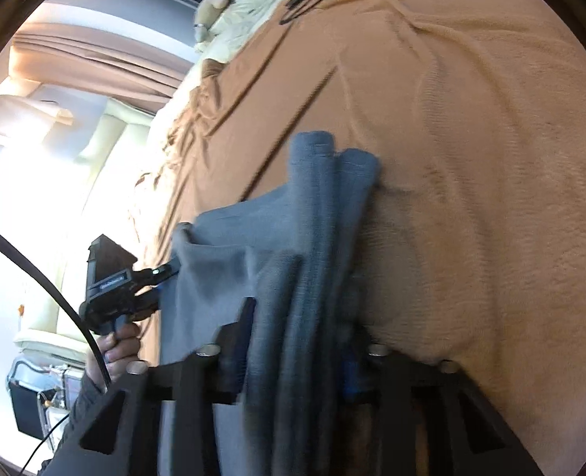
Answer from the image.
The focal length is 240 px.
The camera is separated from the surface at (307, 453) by 6.9 cm.
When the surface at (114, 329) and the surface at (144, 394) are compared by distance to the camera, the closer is the surface at (144, 394).
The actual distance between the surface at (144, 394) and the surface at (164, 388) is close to 0.7 cm.
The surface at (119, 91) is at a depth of 118.2 cm.
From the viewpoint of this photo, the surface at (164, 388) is 6.0 cm away.
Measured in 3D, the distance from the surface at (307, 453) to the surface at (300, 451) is 0.4 cm.
